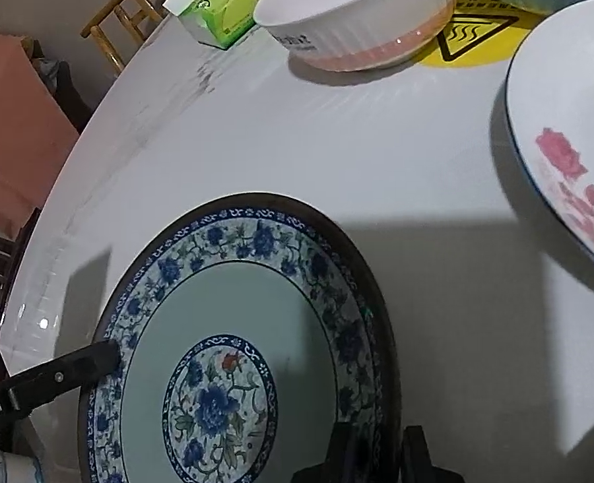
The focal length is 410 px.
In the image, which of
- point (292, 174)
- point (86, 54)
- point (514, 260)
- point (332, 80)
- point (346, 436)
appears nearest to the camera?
point (346, 436)

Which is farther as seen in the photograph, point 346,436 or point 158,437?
point 158,437

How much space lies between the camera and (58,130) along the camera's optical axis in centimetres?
187.3

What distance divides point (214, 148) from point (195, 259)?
107mm

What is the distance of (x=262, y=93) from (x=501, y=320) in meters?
0.230

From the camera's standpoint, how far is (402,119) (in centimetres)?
19.5

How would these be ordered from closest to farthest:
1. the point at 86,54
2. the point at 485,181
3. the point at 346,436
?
the point at 346,436 < the point at 485,181 < the point at 86,54

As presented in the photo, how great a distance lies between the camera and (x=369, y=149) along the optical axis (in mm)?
197

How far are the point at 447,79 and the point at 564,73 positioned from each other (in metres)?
0.064

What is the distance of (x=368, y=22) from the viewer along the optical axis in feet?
0.563

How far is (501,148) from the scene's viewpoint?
0.511 ft

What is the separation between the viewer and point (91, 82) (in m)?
2.106

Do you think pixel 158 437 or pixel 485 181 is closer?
pixel 485 181

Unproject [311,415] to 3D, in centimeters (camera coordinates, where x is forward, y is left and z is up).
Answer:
(14.3, -0.4, -6.5)

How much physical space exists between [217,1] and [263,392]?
35.1 centimetres

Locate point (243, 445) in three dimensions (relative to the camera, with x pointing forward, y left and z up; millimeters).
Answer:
(154, 25, -83)

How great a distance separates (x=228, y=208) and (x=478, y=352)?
5.20 inches

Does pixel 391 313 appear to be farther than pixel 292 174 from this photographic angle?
No

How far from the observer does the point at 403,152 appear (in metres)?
0.184

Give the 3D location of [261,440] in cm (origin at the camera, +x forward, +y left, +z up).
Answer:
(15.0, 1.7, -7.9)

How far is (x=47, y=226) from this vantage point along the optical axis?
499 millimetres

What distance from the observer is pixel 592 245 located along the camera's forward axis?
0.316 feet

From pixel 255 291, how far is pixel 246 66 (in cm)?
22.5
